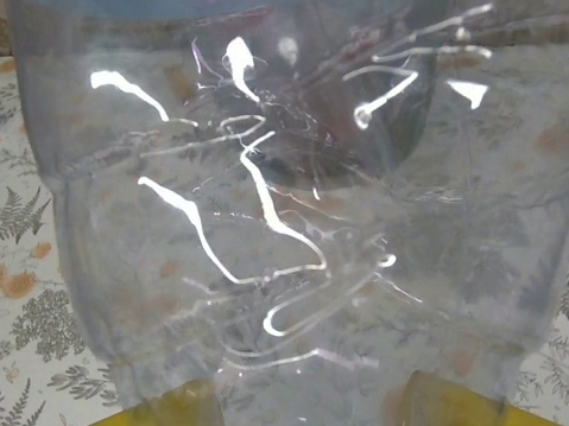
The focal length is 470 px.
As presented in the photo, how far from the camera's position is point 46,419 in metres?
0.353

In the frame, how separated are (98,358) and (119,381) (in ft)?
0.101

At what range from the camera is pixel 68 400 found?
360 millimetres

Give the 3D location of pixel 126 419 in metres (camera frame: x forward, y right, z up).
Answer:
(0.077, -0.026, -0.035)

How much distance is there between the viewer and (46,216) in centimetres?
49.5

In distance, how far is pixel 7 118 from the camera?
2.061 feet

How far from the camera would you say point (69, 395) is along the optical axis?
1.188 feet

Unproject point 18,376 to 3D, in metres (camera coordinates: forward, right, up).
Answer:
(0.380, -0.217, -0.134)

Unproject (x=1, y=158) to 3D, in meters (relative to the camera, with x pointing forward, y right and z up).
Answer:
(0.574, -0.342, 0.066)

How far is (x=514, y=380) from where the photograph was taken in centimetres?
30.7

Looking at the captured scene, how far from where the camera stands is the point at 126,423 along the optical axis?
75 mm

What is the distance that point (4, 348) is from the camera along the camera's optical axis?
401 mm

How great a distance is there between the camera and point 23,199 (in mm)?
518
